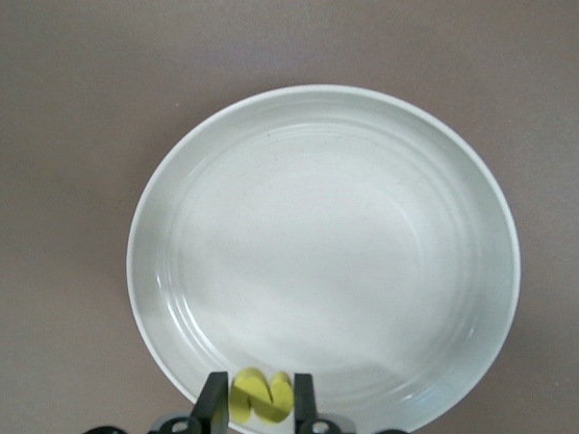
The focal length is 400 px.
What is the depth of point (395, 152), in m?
0.197
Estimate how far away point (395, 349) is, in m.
0.234
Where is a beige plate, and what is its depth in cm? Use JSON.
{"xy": [324, 125], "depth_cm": 19.6}
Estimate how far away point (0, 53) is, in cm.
21.0
